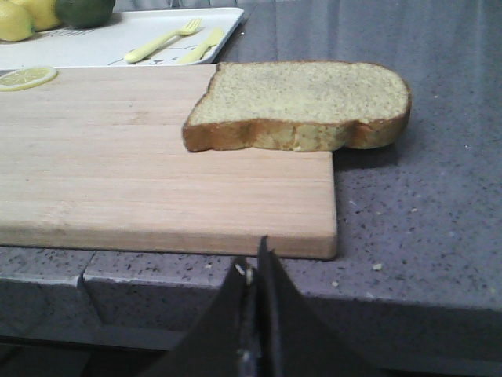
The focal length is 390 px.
**Question:** Self-check: in my camera frame, up or down to aim at the bread?
**Answer:** Move up in the image.

**Question:** Along the approach vector, what's the offset from the TCP to the bread?
**Answer:** Something like 15.8 centimeters.

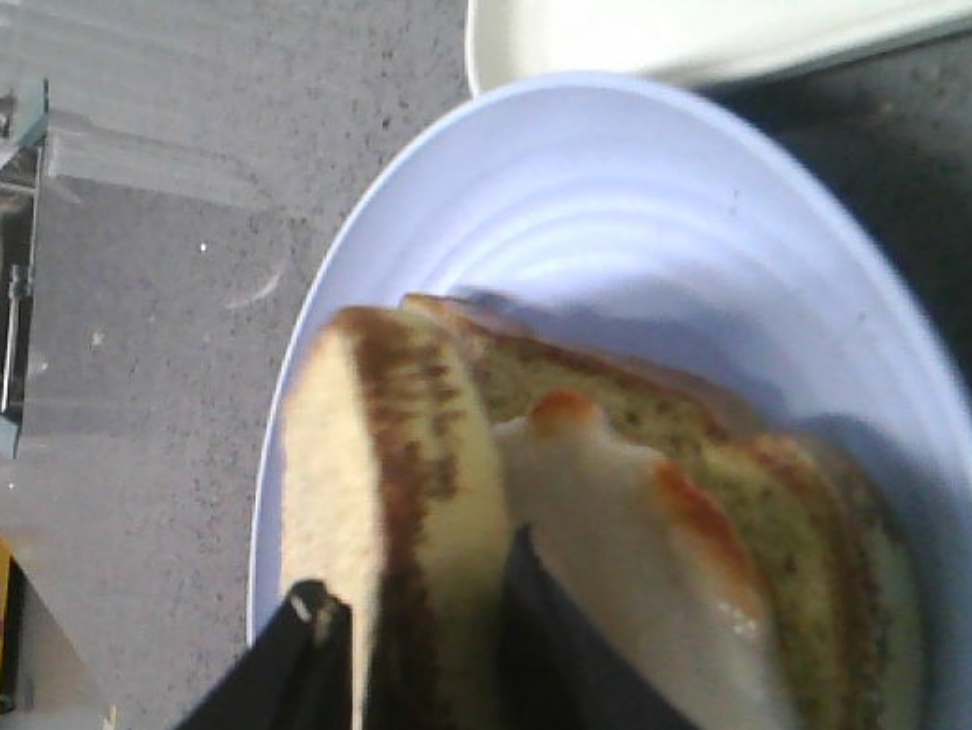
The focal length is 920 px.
**Question:** Self-check: in my camera frame, up or down to aim at the bread near 372,452?
**Answer:** Move up in the image.

**Question:** Along the approach vector, what's the offset from the TCP to the bread near 372,452?
**Answer:** Something like 0.8 centimeters.

